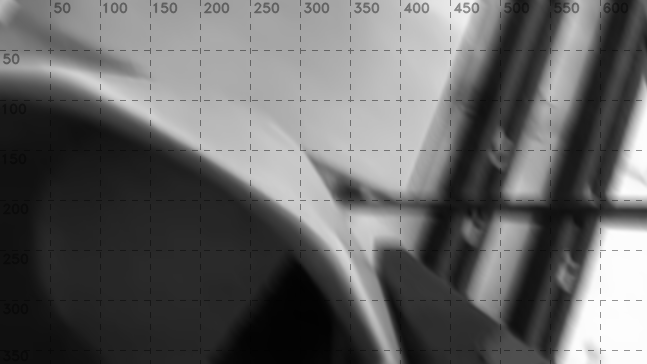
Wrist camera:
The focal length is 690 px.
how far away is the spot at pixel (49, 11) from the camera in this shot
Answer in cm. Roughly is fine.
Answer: 21
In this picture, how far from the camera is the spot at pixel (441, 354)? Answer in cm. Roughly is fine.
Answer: 7
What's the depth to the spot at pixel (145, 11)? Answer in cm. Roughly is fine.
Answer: 22
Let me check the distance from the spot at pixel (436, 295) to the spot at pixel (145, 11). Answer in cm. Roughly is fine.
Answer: 17
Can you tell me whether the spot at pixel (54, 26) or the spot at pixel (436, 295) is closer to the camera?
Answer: spot at pixel (436, 295)
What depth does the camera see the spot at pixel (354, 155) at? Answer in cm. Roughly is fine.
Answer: 25
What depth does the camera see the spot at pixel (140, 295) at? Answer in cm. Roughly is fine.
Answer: 14
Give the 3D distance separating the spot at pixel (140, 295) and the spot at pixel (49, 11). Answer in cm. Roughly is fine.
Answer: 11
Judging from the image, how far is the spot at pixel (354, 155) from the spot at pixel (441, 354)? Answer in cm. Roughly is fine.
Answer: 18
